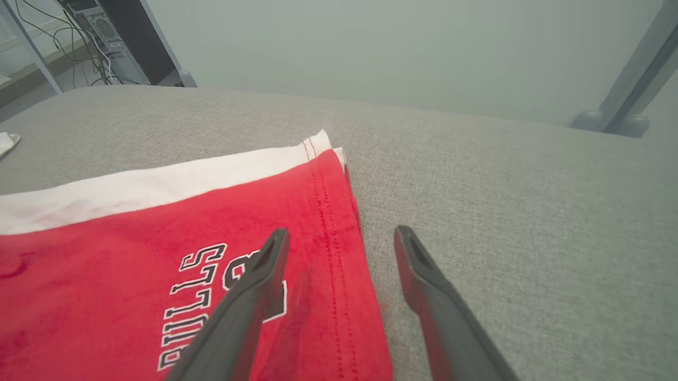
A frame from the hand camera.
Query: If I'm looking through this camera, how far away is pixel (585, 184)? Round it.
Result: 0.16 m
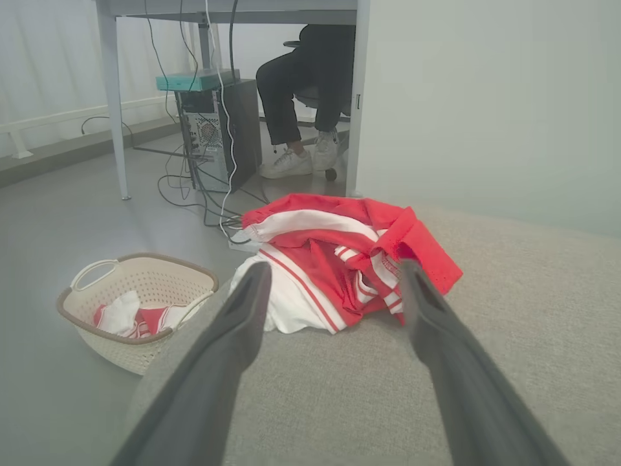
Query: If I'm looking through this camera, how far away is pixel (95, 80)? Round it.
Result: 2.09 m
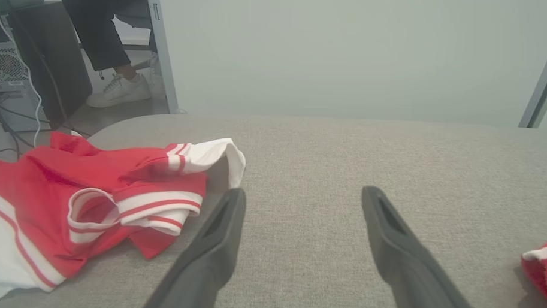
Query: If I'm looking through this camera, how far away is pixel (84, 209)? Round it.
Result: 0.23 m
